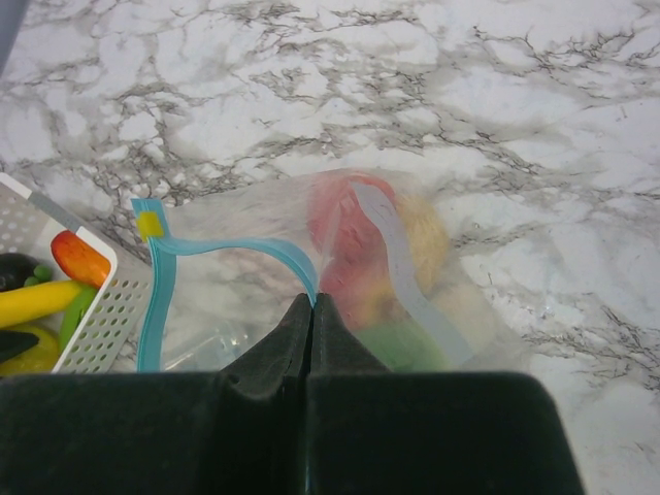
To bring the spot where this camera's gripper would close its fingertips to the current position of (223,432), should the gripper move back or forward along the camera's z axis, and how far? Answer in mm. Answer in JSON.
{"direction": "back", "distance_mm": 111}

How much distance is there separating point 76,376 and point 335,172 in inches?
16.12

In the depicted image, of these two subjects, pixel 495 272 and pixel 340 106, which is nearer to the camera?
pixel 495 272

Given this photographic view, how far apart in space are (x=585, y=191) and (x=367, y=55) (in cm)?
26.5

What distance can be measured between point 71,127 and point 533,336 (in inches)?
23.86

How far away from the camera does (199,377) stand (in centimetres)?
3.4

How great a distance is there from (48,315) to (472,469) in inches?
21.07

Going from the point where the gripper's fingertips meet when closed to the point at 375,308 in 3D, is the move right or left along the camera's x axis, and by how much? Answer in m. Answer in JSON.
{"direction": "right", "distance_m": 0.048}

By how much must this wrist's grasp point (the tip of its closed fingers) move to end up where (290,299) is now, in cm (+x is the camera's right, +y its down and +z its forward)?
(-3.8, 3.2, 27.0)

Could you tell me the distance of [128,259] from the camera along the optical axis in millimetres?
397

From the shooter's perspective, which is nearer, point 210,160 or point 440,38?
point 440,38

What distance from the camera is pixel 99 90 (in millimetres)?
535

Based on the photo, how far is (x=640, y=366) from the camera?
1.102 feet

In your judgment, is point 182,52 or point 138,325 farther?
point 182,52

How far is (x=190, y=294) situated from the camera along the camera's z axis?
0.45 meters

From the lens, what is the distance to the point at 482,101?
1.340 ft

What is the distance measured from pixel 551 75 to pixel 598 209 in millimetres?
142

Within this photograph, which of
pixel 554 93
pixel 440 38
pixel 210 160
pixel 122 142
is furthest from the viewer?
pixel 122 142

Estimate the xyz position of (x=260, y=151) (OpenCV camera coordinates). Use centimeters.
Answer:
(-8.2, -11.2, 45.9)

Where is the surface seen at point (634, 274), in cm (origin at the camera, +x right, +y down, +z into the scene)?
(26.4, 2.2, 34.9)

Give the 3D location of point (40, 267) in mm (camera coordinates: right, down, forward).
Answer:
(-342, 21, 469)

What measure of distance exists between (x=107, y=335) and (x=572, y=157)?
0.49 meters

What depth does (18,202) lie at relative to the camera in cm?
46.6

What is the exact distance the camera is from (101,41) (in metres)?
0.55

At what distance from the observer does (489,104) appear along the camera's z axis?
40.6cm

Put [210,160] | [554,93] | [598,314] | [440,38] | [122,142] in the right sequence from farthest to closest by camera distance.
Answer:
[122,142] → [210,160] → [440,38] → [554,93] → [598,314]

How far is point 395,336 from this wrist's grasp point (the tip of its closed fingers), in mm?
253
